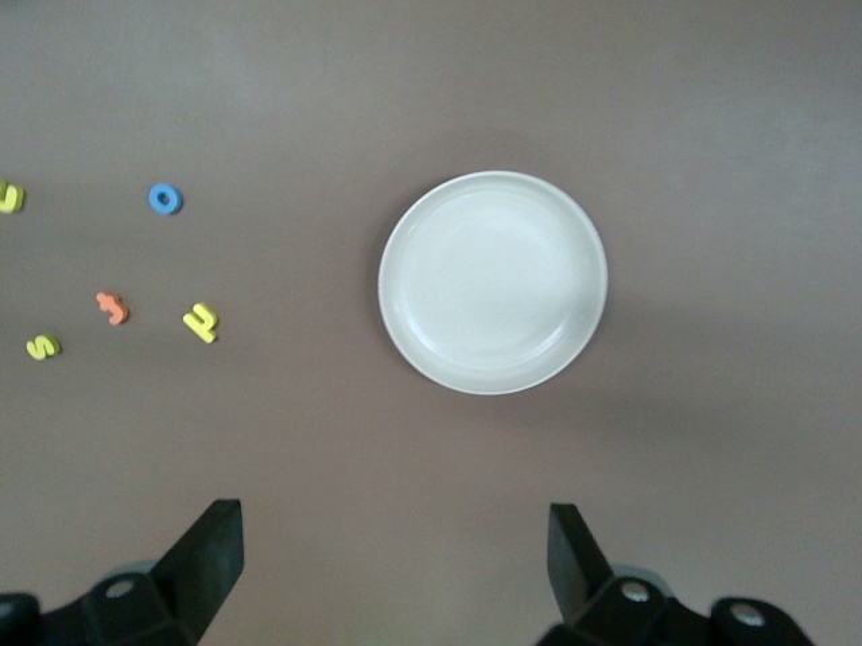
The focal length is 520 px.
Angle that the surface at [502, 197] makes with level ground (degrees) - 22 degrees
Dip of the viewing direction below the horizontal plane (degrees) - 75 degrees
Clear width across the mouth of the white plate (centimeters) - 18.9 cm
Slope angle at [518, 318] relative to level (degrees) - 1 degree
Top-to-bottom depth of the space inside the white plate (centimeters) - 2.0 cm
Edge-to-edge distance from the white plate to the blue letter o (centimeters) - 18.3 cm
